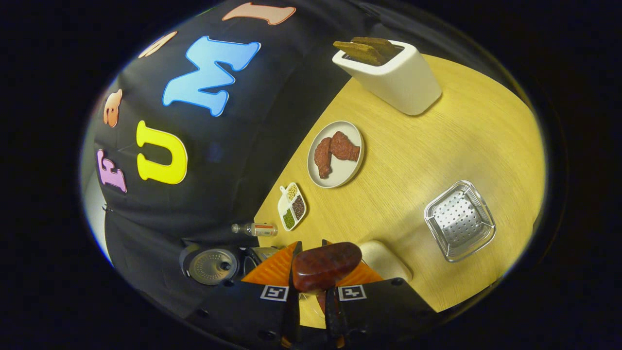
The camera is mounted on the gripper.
Is pixel (240, 127) in excess of 30 inches from the lens?
(A) No
(B) Yes
=> (A) No
Which object, pixel (248, 266) or pixel (293, 89), has more distance to the camera?
(A) pixel (248, 266)
(B) pixel (293, 89)
=> (B) pixel (293, 89)
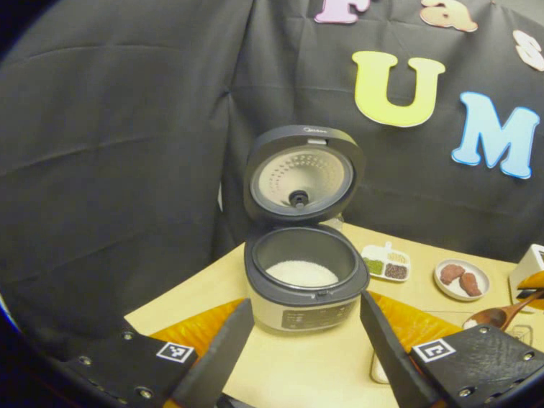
Is pixel (445, 87) in excess of 10 inches from the lens?
(A) No
(B) Yes
=> (B) Yes
Which object, pixel (237, 205) or pixel (390, 72), has more distance to the camera?
(A) pixel (237, 205)
(B) pixel (390, 72)
=> (A) pixel (237, 205)
